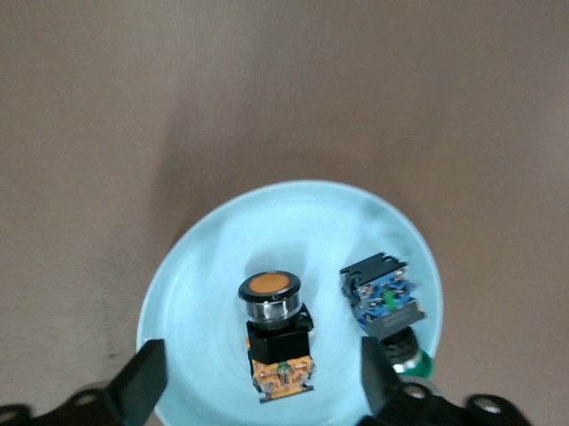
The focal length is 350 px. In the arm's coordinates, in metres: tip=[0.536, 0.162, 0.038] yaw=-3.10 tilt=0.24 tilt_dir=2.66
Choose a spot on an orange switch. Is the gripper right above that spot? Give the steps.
Orange switch: pixel (273, 334)
Where the gripper would land: (260, 326)
Gap right in the image ≈ 0.006 m
Gap up in the image ≈ -0.005 m
Image right, in the arm's axes = (cos(yaw), sin(yaw)) = (cos(-3.10), sin(-3.10)) = (-0.999, -0.042)
Image up, in the arm's axes = (-sin(yaw), cos(yaw)) = (0.042, -0.999)
Move = gap right * image right + gap up * image up = 0.006 * (-0.999, -0.042) + (-0.005) * (0.042, -0.999) = (-0.006, 0.005) m
Goal = tip + move = (0.536, 0.162) + (-0.006, 0.005) = (0.530, 0.167) m
Distance to move = sqrt((-0.006)^2 + 0.005^2) = 0.008 m
Lined up (within 0.02 m)? 0.008 < 0.02, so yes
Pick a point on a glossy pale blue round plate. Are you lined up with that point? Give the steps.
Glossy pale blue round plate: pixel (222, 265)
Where the gripper would land: (260, 326)
Gap right in the image ≈ -0.018 m
Gap up in the image ≈ 0.025 m
Image right, in the arm's axes = (cos(yaw), sin(yaw)) = (cos(-3.10), sin(-3.10)) = (-0.999, -0.042)
Image up, in the arm's axes = (-sin(yaw), cos(yaw)) = (0.042, -0.999)
Move = gap right * image right + gap up * image up = -0.018 * (-0.999, -0.042) + 0.025 * (0.042, -0.999) = (0.019, -0.024) m
Goal = tip + move = (0.536, 0.162) + (0.019, -0.024) = (0.555, 0.138) m
Distance to move = sqrt(0.019^2 + (-0.024)^2) = 0.031 m
Lined up (within 0.02 m)? 0.031 >= 0.02, so no
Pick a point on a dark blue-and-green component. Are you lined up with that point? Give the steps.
Dark blue-and-green component: pixel (385, 298)
Where the gripper would land: (260, 326)
Gap right in the image ≈ 0.072 m
Gap up in the image ≈ 0.006 m
Image right, in the arm's axes = (cos(yaw), sin(yaw)) = (cos(-3.10), sin(-3.10)) = (-0.999, -0.042)
Image up, in the arm's axes = (-sin(yaw), cos(yaw)) = (0.042, -0.999)
Move = gap right * image right + gap up * image up = 0.072 * (-0.999, -0.042) + 0.006 * (0.042, -0.999) = (-0.072, -0.009) m
Goal = tip + move = (0.536, 0.162) + (-0.072, -0.009) = (0.464, 0.153) m
Distance to move = sqrt((-0.072)^2 + (-0.009)^2) = 0.073 m
Lined up (within 0.02 m)? 0.073 >= 0.02, so no
